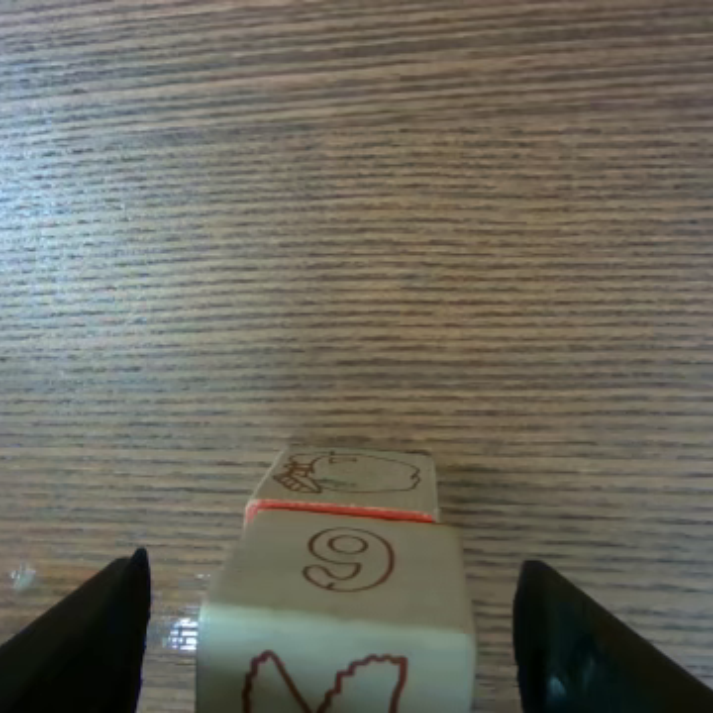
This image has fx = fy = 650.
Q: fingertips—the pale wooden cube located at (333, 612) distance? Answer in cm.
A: approx 2.5 cm
